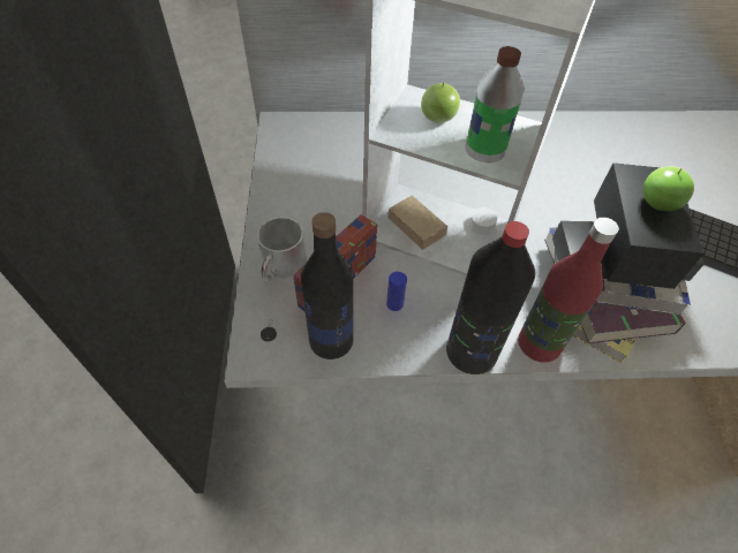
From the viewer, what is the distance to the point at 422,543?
4.286 feet

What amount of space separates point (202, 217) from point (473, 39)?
782 mm

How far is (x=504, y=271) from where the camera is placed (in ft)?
2.25

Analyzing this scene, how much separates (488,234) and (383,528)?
77.9 cm

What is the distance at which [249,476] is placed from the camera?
1.39 m

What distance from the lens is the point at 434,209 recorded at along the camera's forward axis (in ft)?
3.60

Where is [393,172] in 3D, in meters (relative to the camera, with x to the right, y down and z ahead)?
(0.050, -0.209, 1.073)

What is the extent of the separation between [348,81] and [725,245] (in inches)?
33.71

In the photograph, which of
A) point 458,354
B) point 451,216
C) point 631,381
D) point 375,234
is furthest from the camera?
point 631,381

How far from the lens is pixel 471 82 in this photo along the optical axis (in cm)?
124.1

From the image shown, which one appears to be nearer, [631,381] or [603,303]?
[603,303]

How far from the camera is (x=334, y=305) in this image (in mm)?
770

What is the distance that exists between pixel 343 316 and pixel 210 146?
1.58 metres

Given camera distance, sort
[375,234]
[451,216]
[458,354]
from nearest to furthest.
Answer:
[458,354], [375,234], [451,216]

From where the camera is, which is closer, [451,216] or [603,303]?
[603,303]

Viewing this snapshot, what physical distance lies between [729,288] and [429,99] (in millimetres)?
674

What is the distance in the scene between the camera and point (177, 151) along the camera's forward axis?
1.19 meters

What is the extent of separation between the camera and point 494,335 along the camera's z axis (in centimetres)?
78.6

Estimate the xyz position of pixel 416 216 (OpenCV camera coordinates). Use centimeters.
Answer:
(9.3, -11.8, 104.6)

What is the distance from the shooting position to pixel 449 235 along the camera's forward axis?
105.6 cm

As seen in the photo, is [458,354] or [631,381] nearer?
[458,354]

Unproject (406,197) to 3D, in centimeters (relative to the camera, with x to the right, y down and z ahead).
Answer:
(7.8, -16.4, 111.5)

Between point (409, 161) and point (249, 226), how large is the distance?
38.4 cm
